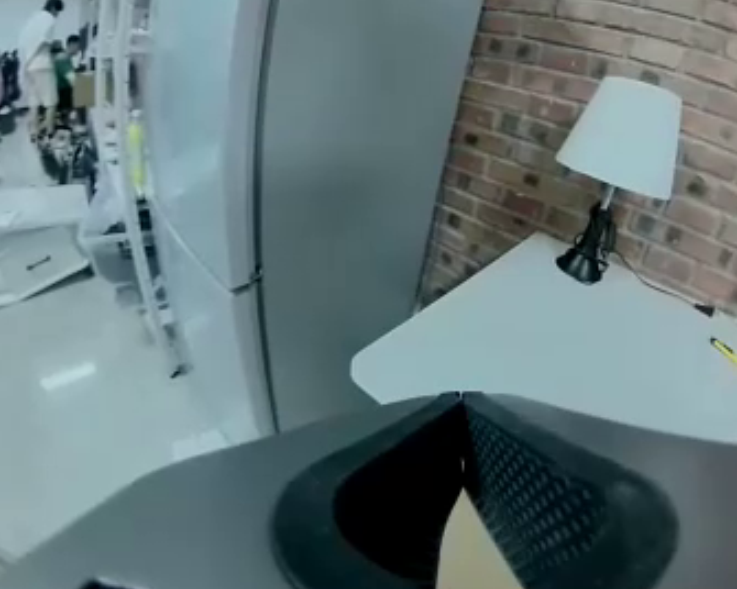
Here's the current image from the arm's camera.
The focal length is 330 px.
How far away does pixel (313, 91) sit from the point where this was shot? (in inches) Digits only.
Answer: 16.9
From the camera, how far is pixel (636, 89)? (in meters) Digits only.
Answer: 0.331
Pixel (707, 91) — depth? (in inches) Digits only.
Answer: 13.3
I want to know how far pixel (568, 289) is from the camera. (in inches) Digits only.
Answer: 19.7
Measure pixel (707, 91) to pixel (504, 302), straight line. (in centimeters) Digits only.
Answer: 57.4
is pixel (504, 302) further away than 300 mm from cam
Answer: Yes
